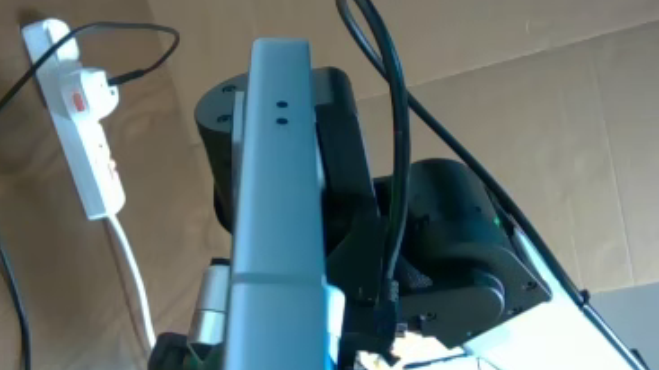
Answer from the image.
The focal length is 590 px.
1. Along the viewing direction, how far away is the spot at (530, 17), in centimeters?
Its depth is about 91 cm.
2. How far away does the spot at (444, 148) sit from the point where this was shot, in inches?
Maybe 38 in.
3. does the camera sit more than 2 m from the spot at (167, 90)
no
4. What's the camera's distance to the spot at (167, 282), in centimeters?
Depth: 76 cm.
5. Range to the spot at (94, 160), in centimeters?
Its depth is about 58 cm.
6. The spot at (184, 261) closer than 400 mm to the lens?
no
